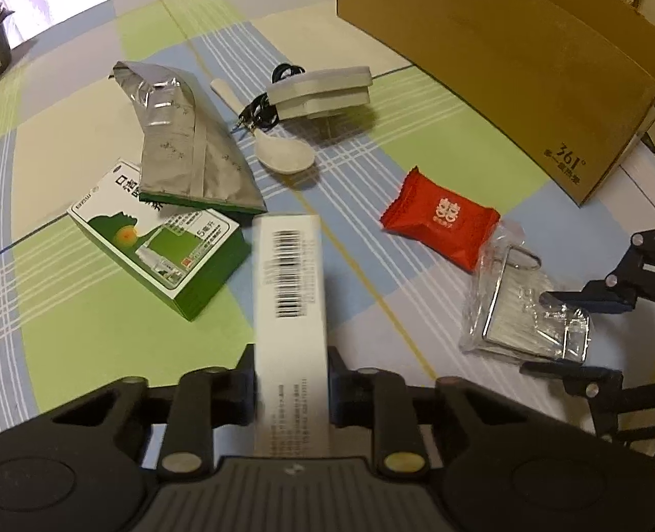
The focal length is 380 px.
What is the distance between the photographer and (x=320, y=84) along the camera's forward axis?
22.5 cm

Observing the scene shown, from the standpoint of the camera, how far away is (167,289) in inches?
7.11

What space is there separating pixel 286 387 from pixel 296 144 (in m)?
0.181

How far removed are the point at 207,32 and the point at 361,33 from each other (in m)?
0.172

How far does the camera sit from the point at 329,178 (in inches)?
10.13

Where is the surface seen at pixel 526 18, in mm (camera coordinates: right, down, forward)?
(144, -171, 198)

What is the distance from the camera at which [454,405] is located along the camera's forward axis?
3.28 inches

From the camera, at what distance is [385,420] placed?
0.254 ft

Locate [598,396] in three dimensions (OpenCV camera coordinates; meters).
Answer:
(0.133, 0.063, 0.142)

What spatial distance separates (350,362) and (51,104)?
0.390 meters

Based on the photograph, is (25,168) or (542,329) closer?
(542,329)

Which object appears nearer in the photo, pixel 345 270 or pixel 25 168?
pixel 345 270

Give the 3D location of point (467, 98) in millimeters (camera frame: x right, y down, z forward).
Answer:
(127, -147, 298)

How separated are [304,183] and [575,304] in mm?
188

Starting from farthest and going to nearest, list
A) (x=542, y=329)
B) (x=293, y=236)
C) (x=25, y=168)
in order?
(x=25, y=168)
(x=542, y=329)
(x=293, y=236)

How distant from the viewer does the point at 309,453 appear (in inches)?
4.53

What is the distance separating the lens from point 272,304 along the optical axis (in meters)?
0.132

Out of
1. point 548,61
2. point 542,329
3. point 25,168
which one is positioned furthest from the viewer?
point 25,168

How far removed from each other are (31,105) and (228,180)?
30.7cm

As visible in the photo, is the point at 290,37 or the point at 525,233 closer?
the point at 525,233

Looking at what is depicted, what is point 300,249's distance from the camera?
5.61 inches

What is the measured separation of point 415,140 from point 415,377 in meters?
0.178

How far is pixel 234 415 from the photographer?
0.101 meters
